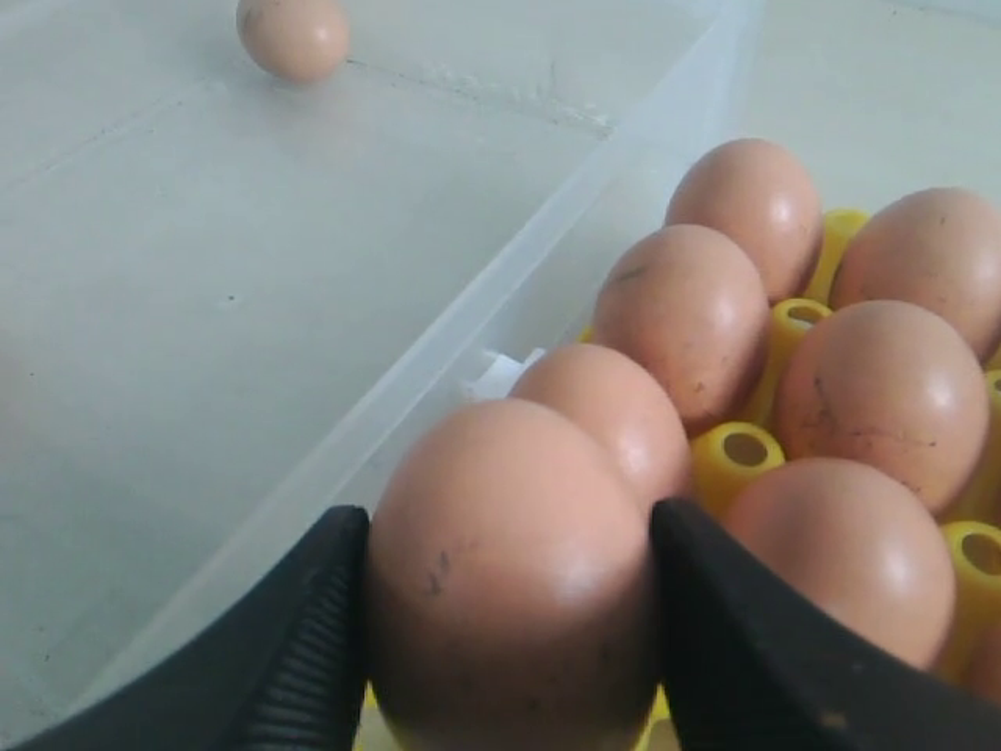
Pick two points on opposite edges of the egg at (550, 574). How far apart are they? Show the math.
Real span ≈ 3.8 cm
Opposite edges: (365, 574), (654, 574)
Span in the image = 654 - 365 = 289 px
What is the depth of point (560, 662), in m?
0.092
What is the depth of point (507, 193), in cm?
30.7
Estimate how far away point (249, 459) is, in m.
0.225
